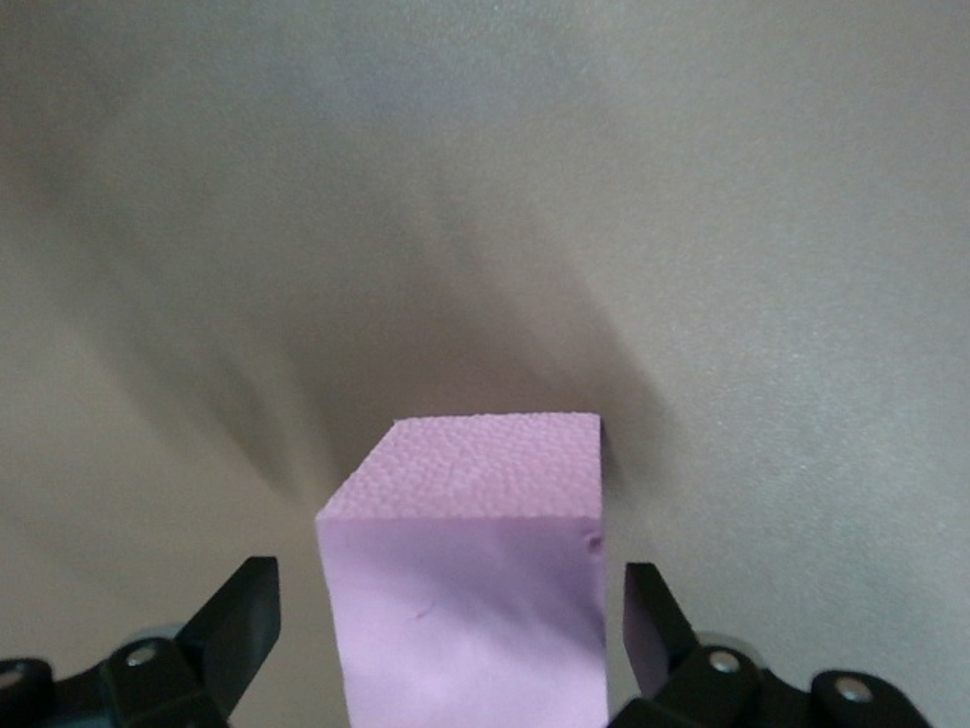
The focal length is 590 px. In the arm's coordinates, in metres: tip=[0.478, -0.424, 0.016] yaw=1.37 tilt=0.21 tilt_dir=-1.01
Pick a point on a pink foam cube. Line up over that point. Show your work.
Pink foam cube: at (470, 608)
Where the gripper would land: (452, 592)
Offset right in the picture ≈ 0.012 m
Offset up in the picture ≈ 0.022 m (as if seen from straight overhead; perspective puts the point's pixel below the landing spot)
Picture right, in the arm's axes = (cos(yaw), sin(yaw)) = (cos(1.37), sin(1.37)) = (0.199, 0.980)
Picture up, in the arm's axes = (-sin(yaw), cos(yaw)) = (-0.980, 0.199)
Move = offset right * picture right + offset up * picture up = 0.012 * (0.199, 0.980) + 0.022 * (-0.980, 0.199) = (-0.019, 0.016) m
Target = tip + move = (0.478, -0.424) + (-0.019, 0.016) = (0.459, -0.408) m
Length of the move = sqrt((-0.019)^2 + 0.016^2) = 0.025 m
Lined up already (within 0.02 m)? 0.025 >= 0.02, so no
